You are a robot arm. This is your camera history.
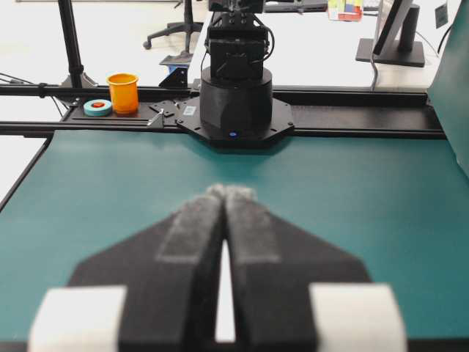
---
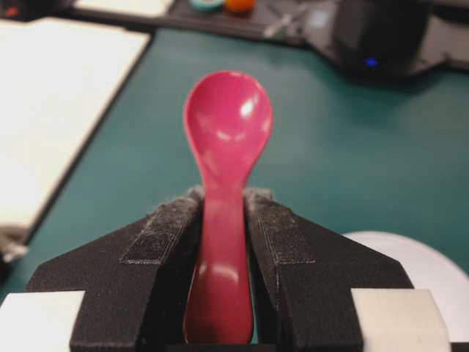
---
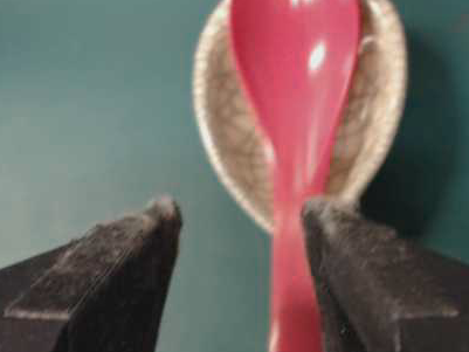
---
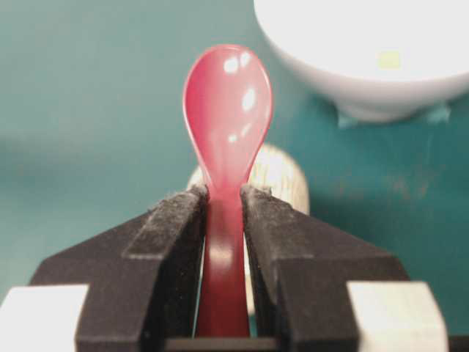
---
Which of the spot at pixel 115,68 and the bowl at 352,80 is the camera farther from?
spot at pixel 115,68
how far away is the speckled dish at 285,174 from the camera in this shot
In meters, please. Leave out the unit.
0.24
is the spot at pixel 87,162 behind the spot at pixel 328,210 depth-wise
yep
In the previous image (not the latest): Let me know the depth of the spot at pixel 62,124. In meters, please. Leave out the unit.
0.27
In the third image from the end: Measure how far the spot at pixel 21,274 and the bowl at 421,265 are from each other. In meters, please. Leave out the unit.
0.35
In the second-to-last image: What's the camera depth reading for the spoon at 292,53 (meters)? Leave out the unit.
0.24
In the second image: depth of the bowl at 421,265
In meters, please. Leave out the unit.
0.39
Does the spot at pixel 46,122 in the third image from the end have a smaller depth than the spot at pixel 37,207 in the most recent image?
nope
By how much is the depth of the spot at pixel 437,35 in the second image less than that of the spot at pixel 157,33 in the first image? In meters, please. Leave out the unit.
2.64
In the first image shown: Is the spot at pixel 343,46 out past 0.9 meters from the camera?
yep
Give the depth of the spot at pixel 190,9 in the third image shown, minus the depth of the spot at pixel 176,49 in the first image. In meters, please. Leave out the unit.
-2.78
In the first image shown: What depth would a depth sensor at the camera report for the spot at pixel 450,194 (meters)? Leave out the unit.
0.68
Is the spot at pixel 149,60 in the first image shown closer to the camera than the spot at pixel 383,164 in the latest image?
nope
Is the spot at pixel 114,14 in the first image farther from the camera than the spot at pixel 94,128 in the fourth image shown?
yep
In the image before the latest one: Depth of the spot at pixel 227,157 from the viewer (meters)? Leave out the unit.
0.23
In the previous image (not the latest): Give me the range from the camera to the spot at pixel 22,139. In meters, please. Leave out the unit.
0.27
